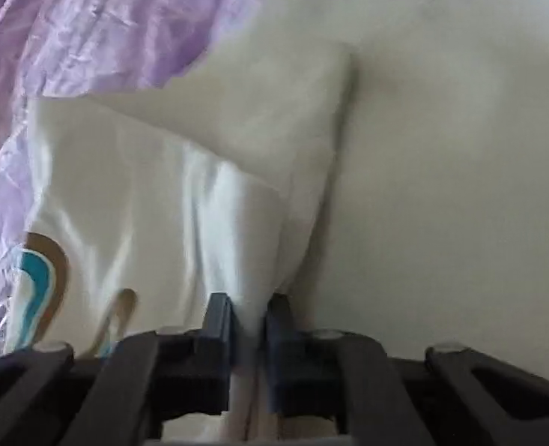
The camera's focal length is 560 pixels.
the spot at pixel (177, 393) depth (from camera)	3.7in
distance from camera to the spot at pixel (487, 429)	2.6in
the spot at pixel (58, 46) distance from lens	16.1in
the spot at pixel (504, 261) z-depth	5.7in
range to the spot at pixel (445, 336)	5.8in
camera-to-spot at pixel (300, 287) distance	7.0in
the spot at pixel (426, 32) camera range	7.5in
